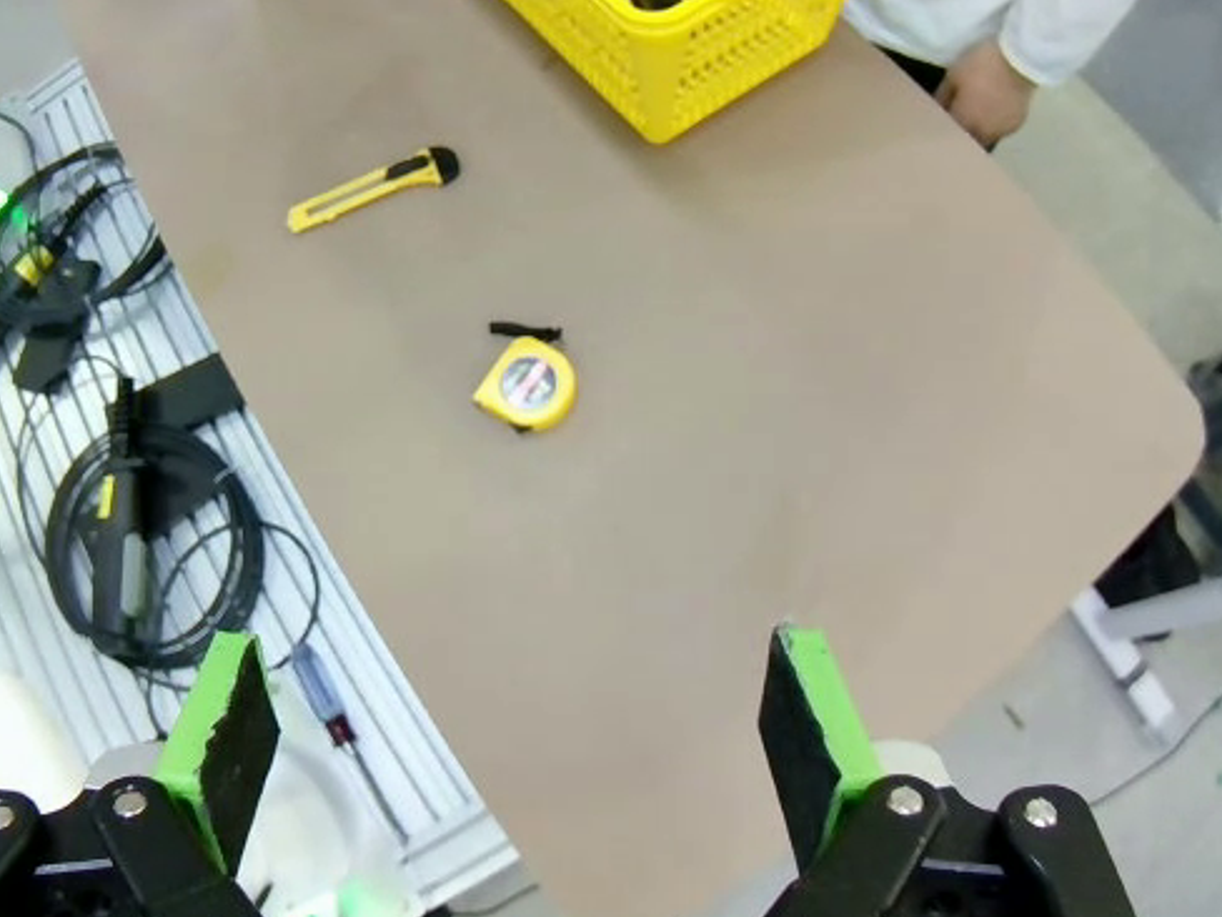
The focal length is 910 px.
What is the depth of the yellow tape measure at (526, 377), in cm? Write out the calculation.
Real size: about 7.1 cm
Endpoints: (520, 429), (532, 330)
Size in pixels = sqrt((532 - 520)^2 + (429 - 330)^2) = 100 px
Distance = focal length * real size / size in pixels = 910 * 7.1 / 100 = 64.6 cm
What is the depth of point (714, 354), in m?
0.630
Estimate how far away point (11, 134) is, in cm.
94.3
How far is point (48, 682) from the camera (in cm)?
75.6
